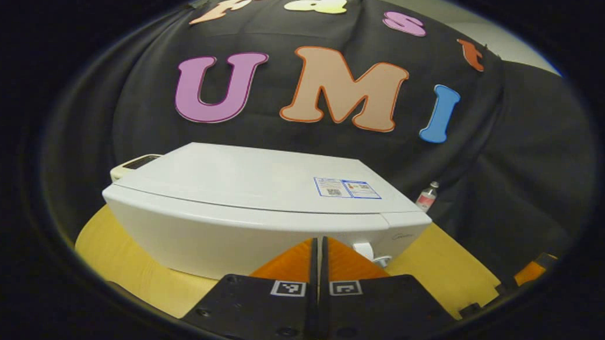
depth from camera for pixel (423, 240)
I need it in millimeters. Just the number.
443

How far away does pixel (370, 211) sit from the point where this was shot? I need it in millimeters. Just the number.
187

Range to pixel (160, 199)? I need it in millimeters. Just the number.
143

